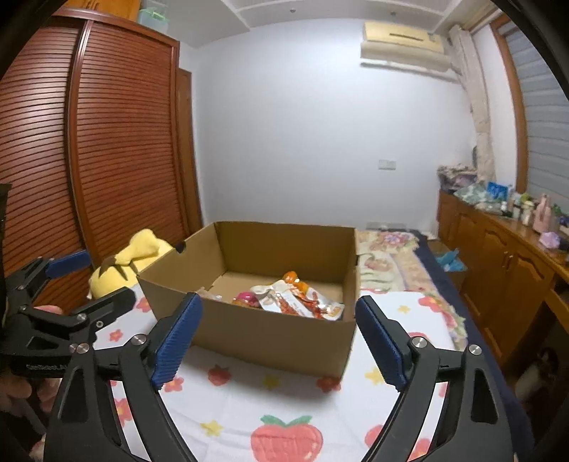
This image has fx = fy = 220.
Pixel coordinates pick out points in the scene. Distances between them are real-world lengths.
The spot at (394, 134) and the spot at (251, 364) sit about 208.2 centimetres from each other.
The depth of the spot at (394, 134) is 164.7 centimetres.
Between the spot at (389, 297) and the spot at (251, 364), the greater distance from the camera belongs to the spot at (389, 297).
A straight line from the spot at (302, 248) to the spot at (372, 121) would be 180.8 centimetres long.
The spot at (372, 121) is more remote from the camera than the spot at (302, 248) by 122.9 centimetres.
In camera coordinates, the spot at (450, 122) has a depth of 141.0 centimetres.
